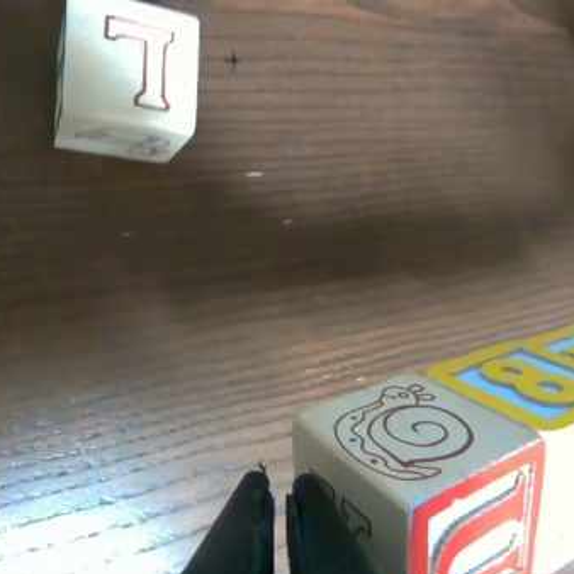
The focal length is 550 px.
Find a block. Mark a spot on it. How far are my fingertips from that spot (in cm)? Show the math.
Where the fingertips would meet: pixel (276, 502), depth ≈ 9.5 cm
Block: pixel (129, 41), depth ≈ 12.6 cm
Forward = object depth - fingertip depth = 12.6 - 9.5 = 3.1 cm
Right of the fingertips ≈ -3.4 cm
Down from the fingertips ≈ -9.5 cm
Straight-line distance = √(forward² + right² + down²) = √(3.1² + (-3.4)² + (-9.5)²) = 10.6 cm
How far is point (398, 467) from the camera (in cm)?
8.1
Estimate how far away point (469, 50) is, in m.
0.212
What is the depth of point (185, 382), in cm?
15.9
